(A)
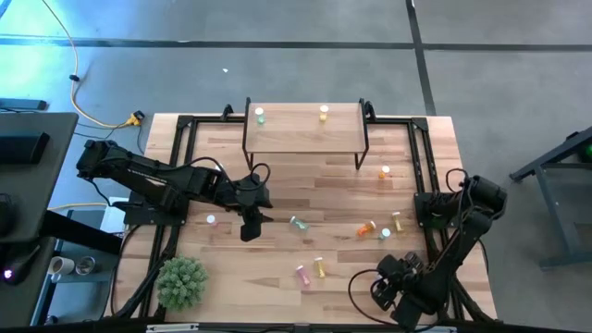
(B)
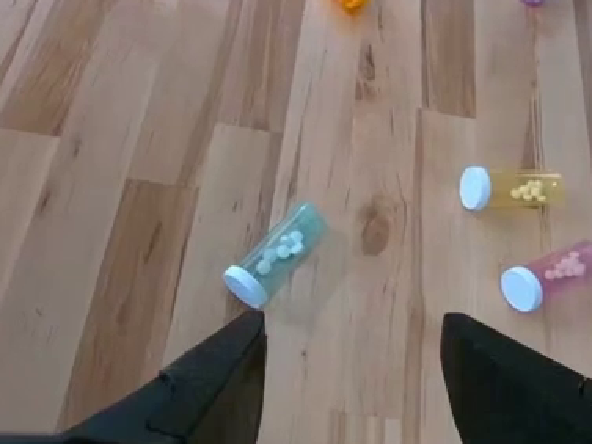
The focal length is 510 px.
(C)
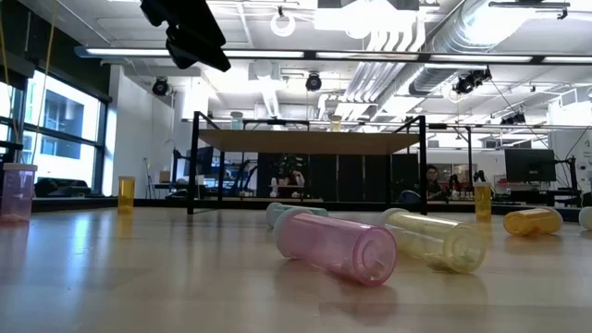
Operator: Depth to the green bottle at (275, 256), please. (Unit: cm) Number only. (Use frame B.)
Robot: 28.2
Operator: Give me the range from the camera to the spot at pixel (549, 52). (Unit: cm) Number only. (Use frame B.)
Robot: 39.0
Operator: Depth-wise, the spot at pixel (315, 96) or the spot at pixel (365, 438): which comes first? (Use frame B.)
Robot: spot at pixel (365, 438)
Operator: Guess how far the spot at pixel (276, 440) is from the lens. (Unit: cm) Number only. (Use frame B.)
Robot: 25.7
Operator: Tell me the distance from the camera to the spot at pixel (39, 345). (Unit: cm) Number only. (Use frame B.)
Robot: 26.2
